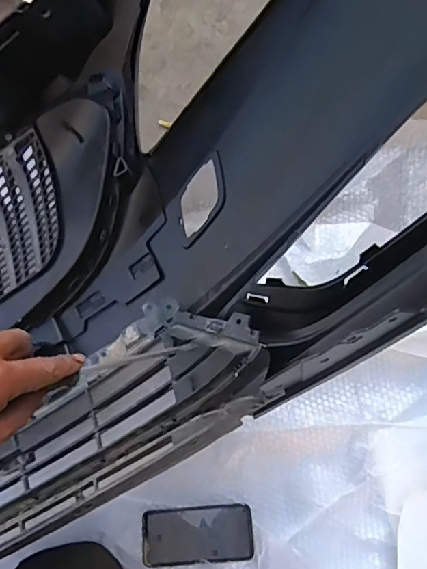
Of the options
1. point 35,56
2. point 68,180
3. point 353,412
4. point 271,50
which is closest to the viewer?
point 271,50

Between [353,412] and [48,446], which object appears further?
[353,412]

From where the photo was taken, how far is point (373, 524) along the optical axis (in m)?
0.733

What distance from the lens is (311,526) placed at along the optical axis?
2.364ft

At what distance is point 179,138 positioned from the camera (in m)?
0.600

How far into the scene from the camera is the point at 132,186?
660mm

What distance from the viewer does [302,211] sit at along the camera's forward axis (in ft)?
1.771

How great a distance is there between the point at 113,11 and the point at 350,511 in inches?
29.77

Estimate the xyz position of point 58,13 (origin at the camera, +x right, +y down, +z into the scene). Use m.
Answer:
(-0.180, -0.314, 0.578)

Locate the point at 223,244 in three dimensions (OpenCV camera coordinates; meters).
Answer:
(0.013, -0.050, 0.611)

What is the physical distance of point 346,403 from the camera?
76.3 cm

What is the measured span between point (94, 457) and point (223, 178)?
1.291 ft

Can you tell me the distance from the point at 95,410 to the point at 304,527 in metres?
0.354

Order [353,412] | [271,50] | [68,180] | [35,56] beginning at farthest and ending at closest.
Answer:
[353,412], [68,180], [35,56], [271,50]

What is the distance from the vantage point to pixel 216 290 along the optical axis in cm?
60.5

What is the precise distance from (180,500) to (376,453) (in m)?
0.306

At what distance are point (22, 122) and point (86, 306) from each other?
26.8 centimetres

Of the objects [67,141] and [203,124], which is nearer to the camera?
[203,124]

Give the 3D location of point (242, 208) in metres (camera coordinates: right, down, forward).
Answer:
(0.036, -0.094, 0.604)

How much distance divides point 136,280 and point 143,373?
134 mm

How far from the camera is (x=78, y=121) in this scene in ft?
2.134

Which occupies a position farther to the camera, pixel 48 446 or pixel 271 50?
pixel 48 446

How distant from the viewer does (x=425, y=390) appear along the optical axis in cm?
77.4
